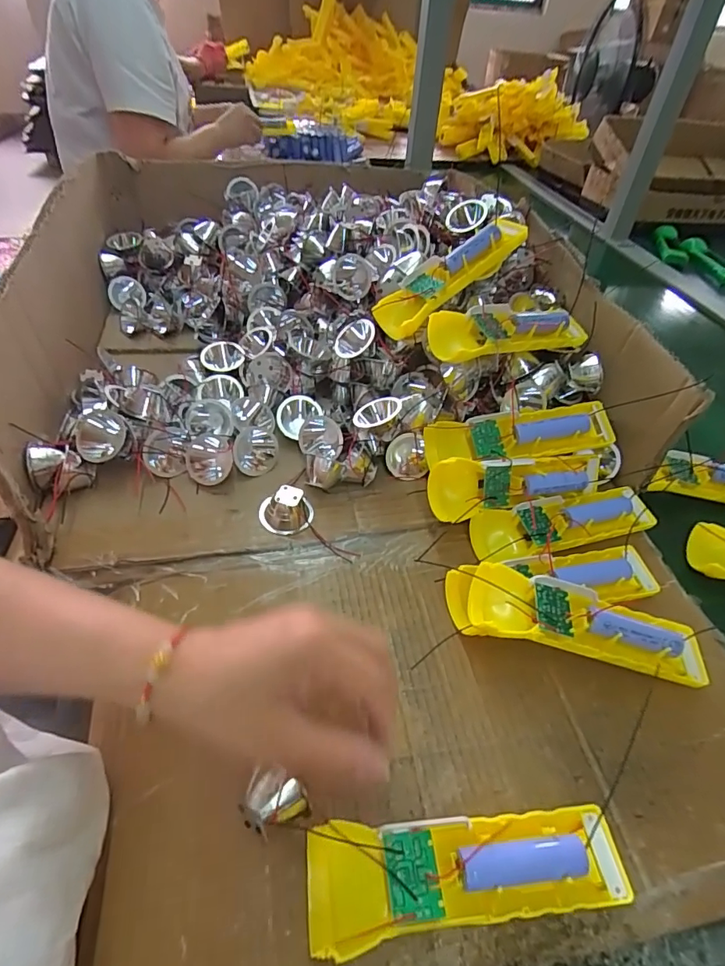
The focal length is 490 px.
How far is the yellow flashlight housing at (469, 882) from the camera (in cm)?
24.8
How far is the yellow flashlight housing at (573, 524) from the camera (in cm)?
41.4
